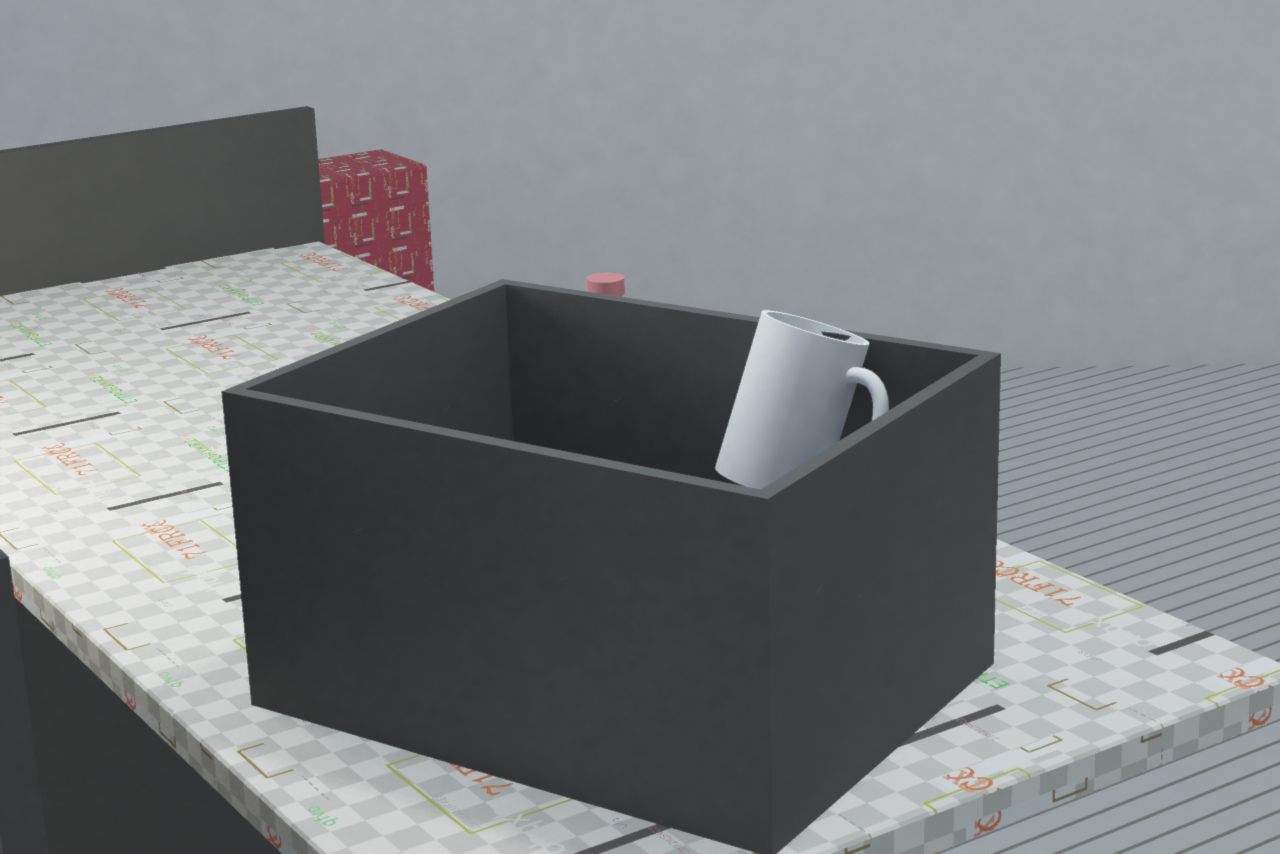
The point at [371, 206] is at a depth of 12.8 ft.
The point at [508, 534] is at a depth of 4.4 ft.
The mug located at [793, 398] is at a depth of 4.8 ft.
The point at [524, 453] is at a depth of 4.3 ft.
The point at [436, 383] is at a depth of 5.3 ft.
The point at [531, 205] is at a depth of 16.2 ft.
The point at [500, 635] appears at a camera distance of 4.5 ft.
The depth of the point at [930, 213] is 16.1 ft.
